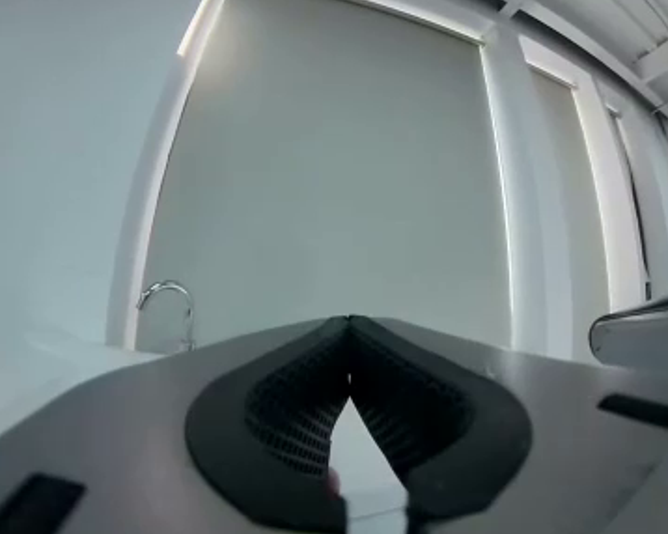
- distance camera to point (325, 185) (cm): 104
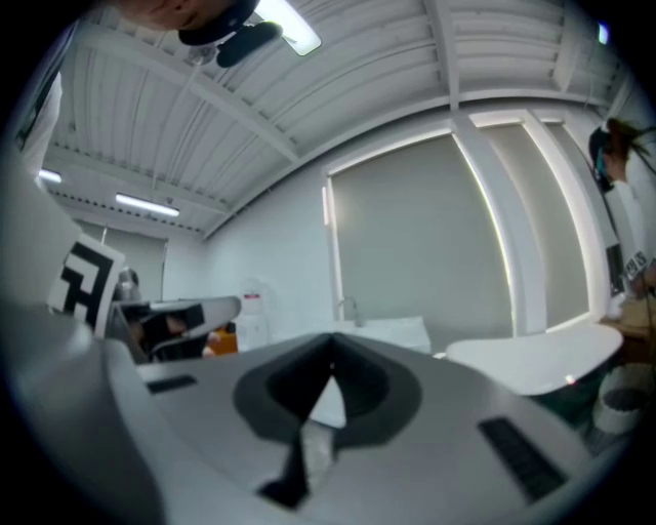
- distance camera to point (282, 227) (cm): 198
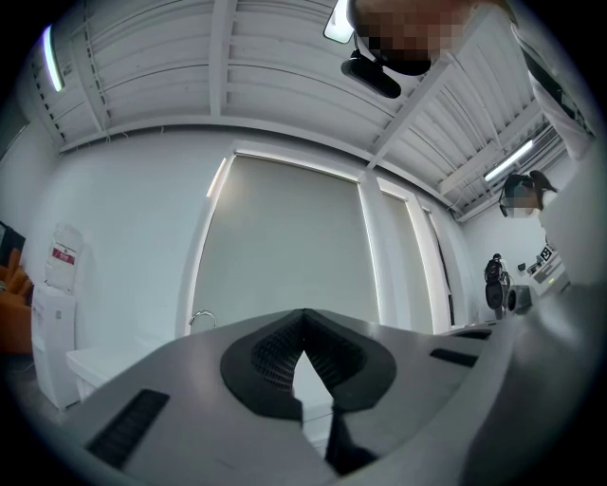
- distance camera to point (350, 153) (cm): 153
